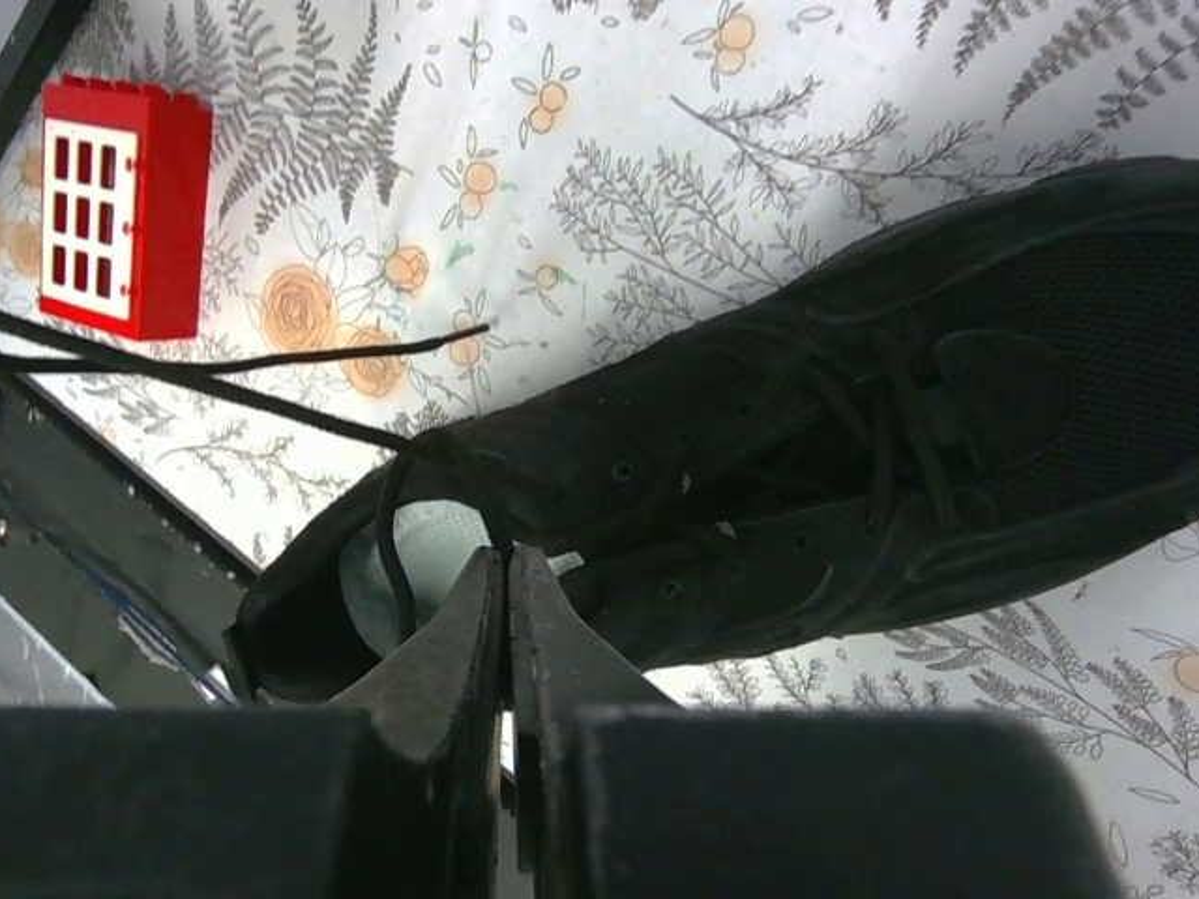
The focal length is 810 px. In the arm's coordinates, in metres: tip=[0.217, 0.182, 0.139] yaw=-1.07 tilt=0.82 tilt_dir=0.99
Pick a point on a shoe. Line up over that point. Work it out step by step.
Shoe: at (917, 439)
Where the gripper would land: (570, 523)
Error right in the picture ≈ 0.065 m
Error up in the picture ≈ 0.019 m
Picture right, in the arm's axes = (cos(yaw), sin(yaw)) = (cos(-1.07), sin(-1.07)) = (0.480, -0.877)
Picture up, in the arm's axes = (-sin(yaw), cos(yaw)) = (0.877, 0.480)
Move = error right · picture right + error up · picture up = 0.065 · (0.480, -0.877) + 0.019 · (0.877, 0.480) = (0.048, -0.048) m
New position = tip + move = (0.217, 0.182) + (0.048, -0.048) = (0.265, 0.134) m
Distance to move = √(0.048² + (-0.048)²) = 0.068 m
Lined up before the move (within 0.02 m)? 0.068 ≥ 0.02, so no
